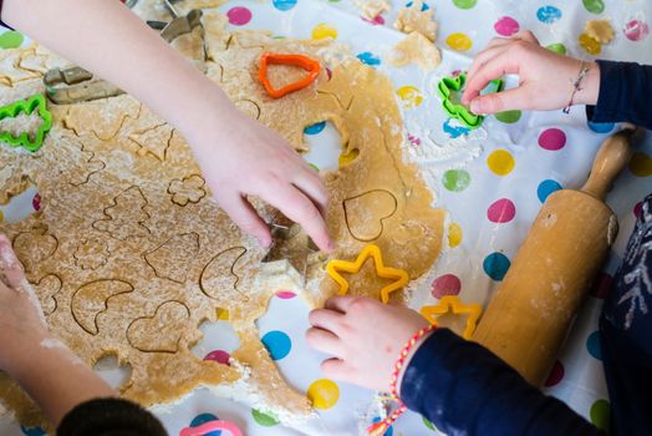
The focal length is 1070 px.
Can you tell how far the yellow star cookie cutter at (378, 270) is from the camera?
(A) 88.9 cm (B) 225.7 cm (C) 141.6 cm

(A) 88.9 cm

What depth does the camera see the wooden rolling pin at?
(A) 84.3 cm (B) 19.9 cm (C) 32.2 cm (D) 52.1 cm

(A) 84.3 cm

Tell me which of the spot at (376, 24) and the spot at (207, 302) is more distant from the lens.
(A) the spot at (376, 24) (B) the spot at (207, 302)

(A) the spot at (376, 24)

